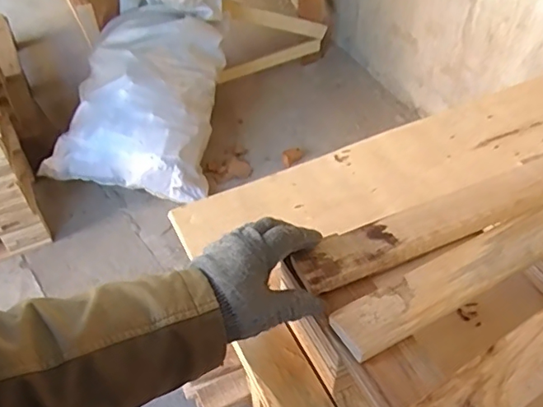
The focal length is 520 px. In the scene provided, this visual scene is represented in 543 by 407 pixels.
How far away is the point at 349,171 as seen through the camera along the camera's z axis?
0.77 metres

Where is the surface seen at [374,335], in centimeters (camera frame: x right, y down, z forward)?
(8.8, 11.5, 44.3)

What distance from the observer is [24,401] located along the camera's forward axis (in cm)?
35.3

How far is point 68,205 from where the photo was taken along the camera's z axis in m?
1.62

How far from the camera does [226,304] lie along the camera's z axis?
0.43 m

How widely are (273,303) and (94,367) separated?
153 mm

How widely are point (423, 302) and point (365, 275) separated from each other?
0.189 feet

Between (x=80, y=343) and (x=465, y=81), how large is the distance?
1.43 m

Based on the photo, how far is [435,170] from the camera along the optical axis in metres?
0.78

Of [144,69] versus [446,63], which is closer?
[144,69]

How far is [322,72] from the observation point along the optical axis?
80.96 inches

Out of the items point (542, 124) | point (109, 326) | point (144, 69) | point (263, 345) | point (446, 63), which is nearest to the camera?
point (109, 326)

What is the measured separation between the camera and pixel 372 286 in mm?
488

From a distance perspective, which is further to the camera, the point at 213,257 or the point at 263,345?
the point at 263,345

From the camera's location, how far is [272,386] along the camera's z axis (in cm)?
53.7

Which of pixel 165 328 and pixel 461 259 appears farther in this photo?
pixel 461 259

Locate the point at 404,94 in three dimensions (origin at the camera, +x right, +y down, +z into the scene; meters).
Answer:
(0.474, -0.380, 1.915)

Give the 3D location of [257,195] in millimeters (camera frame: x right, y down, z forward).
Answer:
(-21, -9, 739)

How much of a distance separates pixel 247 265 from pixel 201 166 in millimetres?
1240

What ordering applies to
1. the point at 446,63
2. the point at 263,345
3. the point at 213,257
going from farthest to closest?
1. the point at 446,63
2. the point at 263,345
3. the point at 213,257

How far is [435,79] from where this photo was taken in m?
1.66

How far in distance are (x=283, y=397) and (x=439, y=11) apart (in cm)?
135.3

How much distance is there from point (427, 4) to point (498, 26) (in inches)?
11.27
